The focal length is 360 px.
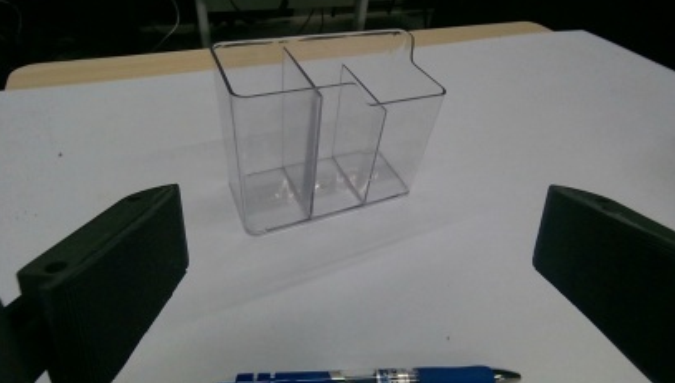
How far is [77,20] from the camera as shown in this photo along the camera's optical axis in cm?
137.6

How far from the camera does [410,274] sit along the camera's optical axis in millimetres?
225

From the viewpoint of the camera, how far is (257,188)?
0.21 m

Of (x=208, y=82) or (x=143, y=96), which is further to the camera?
(x=208, y=82)

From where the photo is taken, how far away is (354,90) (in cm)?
18.4

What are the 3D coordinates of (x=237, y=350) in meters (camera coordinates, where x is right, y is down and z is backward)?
(-0.050, 0.081, -0.181)

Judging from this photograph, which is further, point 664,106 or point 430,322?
point 664,106

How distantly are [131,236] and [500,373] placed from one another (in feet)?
0.61

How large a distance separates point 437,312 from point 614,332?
0.459 ft

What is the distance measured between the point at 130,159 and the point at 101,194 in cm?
3.8

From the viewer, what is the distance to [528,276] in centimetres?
23.3

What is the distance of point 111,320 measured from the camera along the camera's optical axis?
6.5 centimetres

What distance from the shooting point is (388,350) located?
0.19 meters

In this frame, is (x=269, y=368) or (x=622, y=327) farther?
(x=269, y=368)

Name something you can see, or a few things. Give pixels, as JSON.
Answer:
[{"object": "pen", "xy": [375, 382]}]

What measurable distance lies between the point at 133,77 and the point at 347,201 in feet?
0.97

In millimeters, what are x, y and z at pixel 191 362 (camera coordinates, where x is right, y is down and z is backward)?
(-71, 84, -174)

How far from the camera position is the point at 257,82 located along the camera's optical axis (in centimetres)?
22.1
